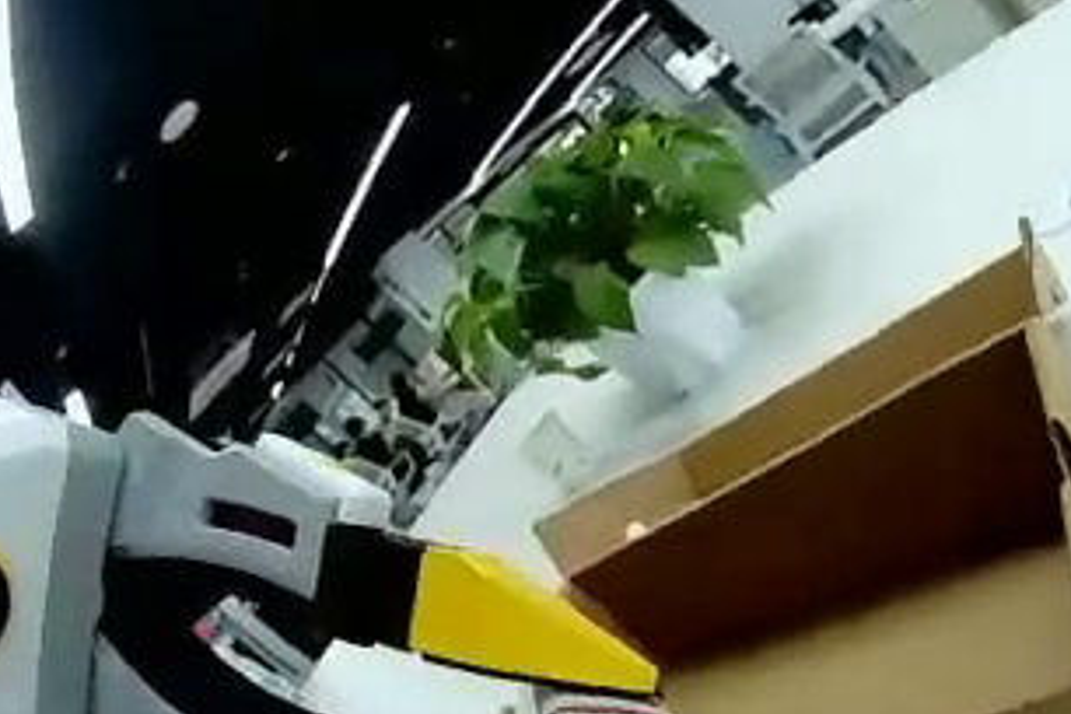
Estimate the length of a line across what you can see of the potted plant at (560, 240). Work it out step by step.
True span ≈ 23.4 cm
Endpoints: (473, 227), (712, 264)
Span in the image = sqrt((712 - 473)^2 + (264 - 227)^2) = 242 px
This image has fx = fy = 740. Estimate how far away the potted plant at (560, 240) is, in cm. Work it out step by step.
Distance = focal length * true span / span in the image = 740 * 23.4 / 242 = 71.6 cm
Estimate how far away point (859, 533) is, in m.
0.333
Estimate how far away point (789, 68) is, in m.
2.995
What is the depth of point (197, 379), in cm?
496.2
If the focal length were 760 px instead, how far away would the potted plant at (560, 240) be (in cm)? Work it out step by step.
Distance = focal length * true span / span in the image = 760 * 23.4 / 242 = 73.5 cm
